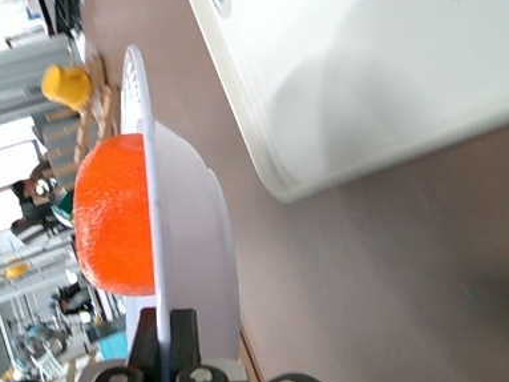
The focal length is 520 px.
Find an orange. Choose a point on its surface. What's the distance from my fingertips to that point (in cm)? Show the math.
Where the fingertips would meet: at (171, 334), depth ~ 16.4 cm
Orange: at (112, 201), depth ~ 19.5 cm
Forward = object depth - fingertip depth = 19.5 - 16.4 = 3.1 cm
Right of the fingertips ~ -2.4 cm
Down from the fingertips ~ -3.9 cm
Straight-line distance = sqrt(forward**2 + right**2 + down**2) = sqrt(3.1**2 + (-2.4)**2 + (-3.9)**2) = 5.5 cm
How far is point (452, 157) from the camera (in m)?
0.239
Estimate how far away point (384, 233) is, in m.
0.307
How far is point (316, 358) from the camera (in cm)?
46.4
